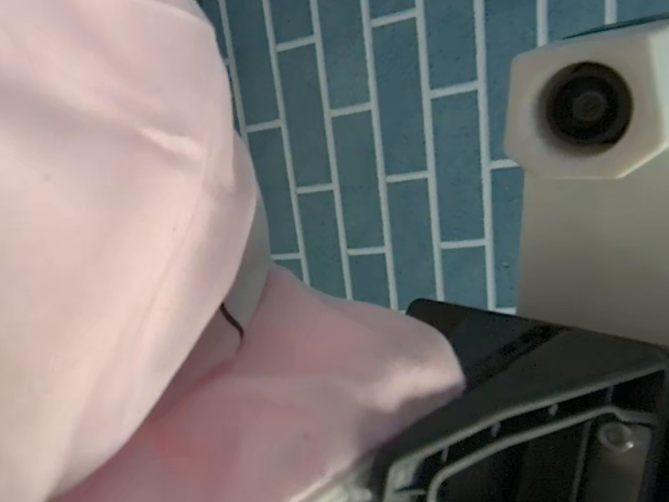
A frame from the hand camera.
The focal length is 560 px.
* **the spot at (413, 445) / the spot at (500, 341) distance (inches):** 2.1
* **distance between the spot at (337, 458) and the spot at (477, 157) (inches):** 17.3
* **measured depth of the spot at (500, 341) (inches):** 6.8
